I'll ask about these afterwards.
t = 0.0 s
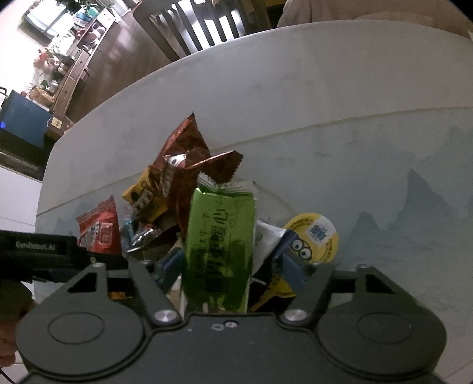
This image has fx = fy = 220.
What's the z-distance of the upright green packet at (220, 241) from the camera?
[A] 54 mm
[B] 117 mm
B
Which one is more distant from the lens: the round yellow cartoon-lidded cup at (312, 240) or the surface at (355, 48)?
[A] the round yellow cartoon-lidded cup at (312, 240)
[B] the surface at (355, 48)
B
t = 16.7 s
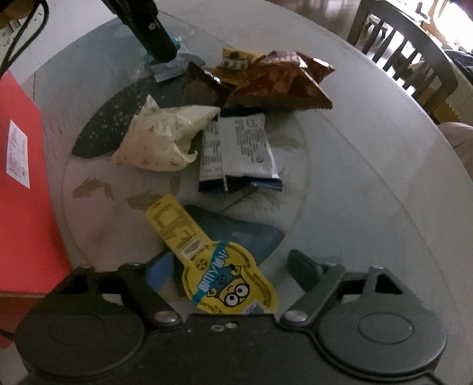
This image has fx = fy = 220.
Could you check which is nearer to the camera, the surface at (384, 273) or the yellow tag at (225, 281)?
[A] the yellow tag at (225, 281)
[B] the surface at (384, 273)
B
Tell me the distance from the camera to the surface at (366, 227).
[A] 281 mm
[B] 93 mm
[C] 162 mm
C
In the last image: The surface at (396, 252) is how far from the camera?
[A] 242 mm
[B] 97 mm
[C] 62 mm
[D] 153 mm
D
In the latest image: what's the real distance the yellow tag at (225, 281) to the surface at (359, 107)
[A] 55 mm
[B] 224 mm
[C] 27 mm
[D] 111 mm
B
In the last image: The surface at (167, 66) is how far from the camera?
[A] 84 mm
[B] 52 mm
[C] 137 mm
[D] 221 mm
D
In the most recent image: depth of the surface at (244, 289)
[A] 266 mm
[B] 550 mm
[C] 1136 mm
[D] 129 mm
D
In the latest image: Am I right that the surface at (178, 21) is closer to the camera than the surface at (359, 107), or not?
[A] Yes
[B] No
B
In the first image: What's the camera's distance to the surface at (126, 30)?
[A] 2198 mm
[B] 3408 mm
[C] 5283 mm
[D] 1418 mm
A
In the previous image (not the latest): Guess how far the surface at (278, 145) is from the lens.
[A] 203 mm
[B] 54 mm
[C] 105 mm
A
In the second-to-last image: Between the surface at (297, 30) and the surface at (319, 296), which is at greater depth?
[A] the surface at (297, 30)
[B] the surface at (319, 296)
A
